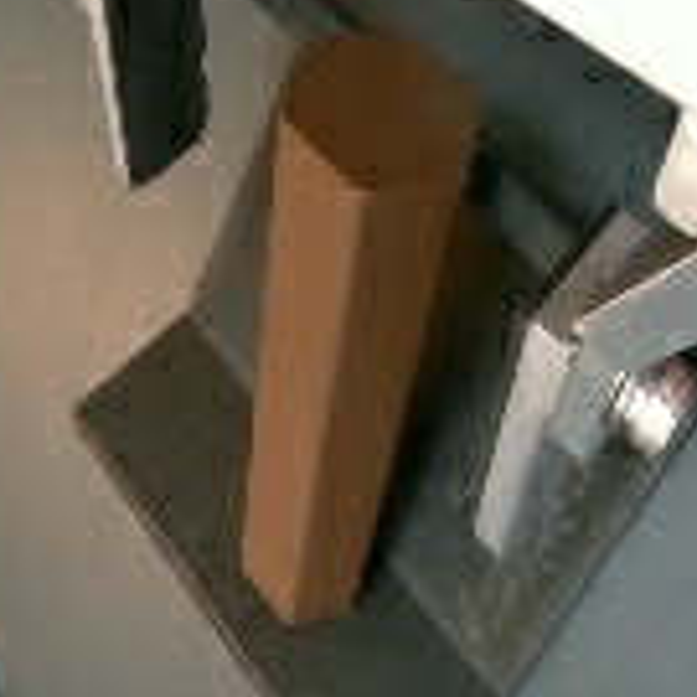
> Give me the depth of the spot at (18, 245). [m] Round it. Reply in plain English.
The estimated depth of the spot at (18, 245) from the camera is 0.28 m.
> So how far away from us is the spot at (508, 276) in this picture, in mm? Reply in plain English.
Relative to the camera, the spot at (508, 276) sits at a depth of 190 mm.
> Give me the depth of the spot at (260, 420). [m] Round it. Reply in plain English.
Looking through the camera, the spot at (260, 420) is about 0.16 m away.
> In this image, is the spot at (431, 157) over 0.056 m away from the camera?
Yep
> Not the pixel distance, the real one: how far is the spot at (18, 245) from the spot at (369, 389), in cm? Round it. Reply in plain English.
The real-world distance between the spot at (18, 245) and the spot at (369, 389) is approximately 18 cm.
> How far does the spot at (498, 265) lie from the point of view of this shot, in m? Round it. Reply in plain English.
Along the camera's viewing axis, the spot at (498, 265) is 0.19 m out.
